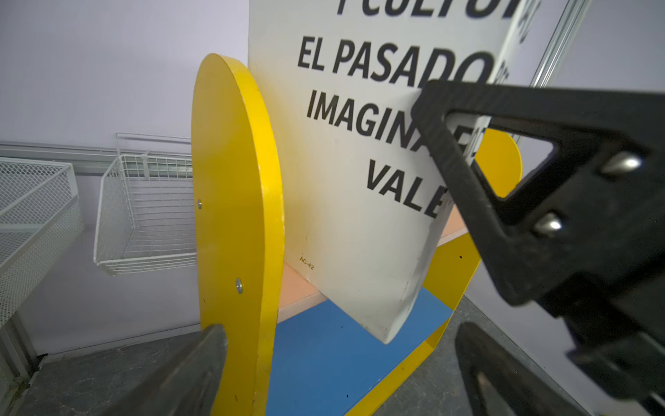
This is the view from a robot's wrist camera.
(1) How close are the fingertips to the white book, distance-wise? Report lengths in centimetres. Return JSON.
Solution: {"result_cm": 12.6}
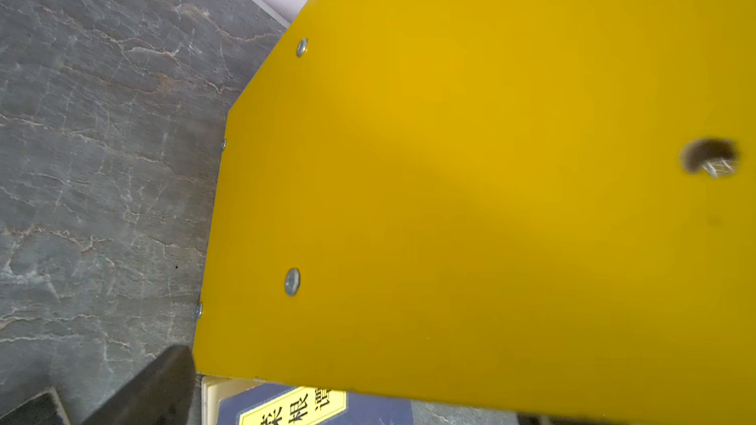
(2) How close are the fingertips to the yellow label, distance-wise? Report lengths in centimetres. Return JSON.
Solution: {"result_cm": 18.1}
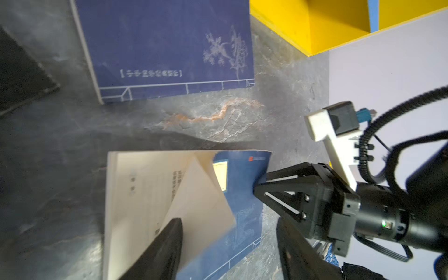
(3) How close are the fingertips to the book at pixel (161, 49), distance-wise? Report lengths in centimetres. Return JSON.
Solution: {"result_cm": 13.1}
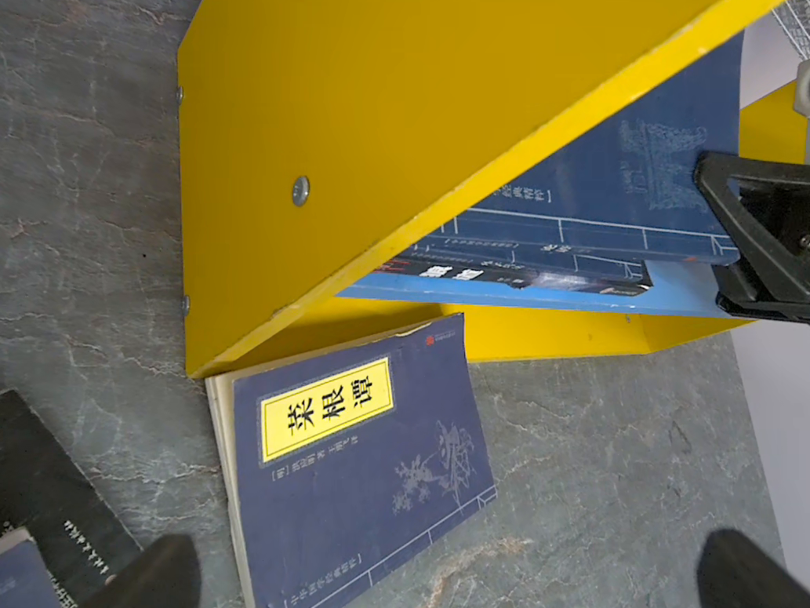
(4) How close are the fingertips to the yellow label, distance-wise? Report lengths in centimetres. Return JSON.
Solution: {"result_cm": 20.7}
